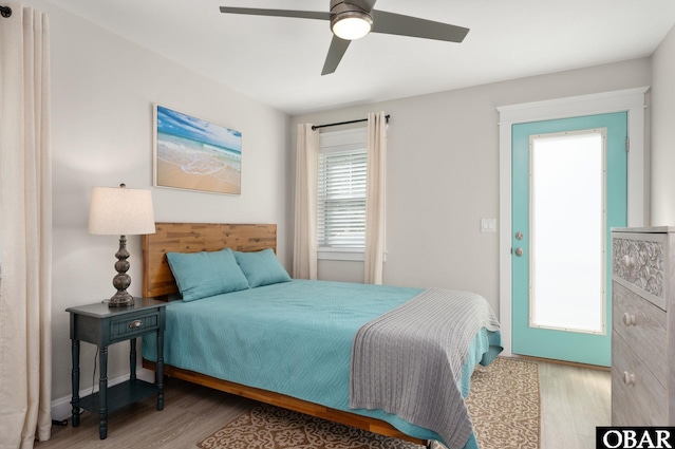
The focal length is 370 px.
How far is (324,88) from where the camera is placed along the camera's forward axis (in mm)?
3748

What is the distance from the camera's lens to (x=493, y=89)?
141 inches

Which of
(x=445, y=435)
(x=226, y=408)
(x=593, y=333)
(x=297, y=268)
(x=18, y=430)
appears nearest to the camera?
(x=445, y=435)

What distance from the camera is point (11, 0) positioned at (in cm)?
208

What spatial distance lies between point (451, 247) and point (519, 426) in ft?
6.02

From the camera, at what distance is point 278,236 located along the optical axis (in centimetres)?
450

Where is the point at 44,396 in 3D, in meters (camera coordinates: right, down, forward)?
(-1.69, 0.99, 2.12)

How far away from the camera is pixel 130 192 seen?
2.35m

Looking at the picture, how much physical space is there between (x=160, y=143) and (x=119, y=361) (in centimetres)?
172

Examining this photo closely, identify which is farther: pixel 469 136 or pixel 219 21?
pixel 469 136

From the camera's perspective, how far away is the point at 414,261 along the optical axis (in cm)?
395

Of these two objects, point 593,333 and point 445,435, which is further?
point 593,333

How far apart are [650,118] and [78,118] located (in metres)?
4.34

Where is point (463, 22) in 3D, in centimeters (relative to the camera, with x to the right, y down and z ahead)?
(87, -140, 257)

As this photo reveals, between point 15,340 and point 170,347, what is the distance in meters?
0.84

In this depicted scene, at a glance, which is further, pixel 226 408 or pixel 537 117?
pixel 537 117

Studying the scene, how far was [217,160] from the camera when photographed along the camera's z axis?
3.56 m

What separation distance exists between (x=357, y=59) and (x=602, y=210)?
2.46 meters

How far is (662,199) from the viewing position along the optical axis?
108 inches

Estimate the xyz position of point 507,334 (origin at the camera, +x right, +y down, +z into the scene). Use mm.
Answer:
(1615, 1044, 3511)

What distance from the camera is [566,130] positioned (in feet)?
10.8

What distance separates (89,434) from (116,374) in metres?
0.62

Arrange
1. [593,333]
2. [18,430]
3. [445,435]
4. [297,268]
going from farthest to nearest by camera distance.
[297,268]
[593,333]
[18,430]
[445,435]
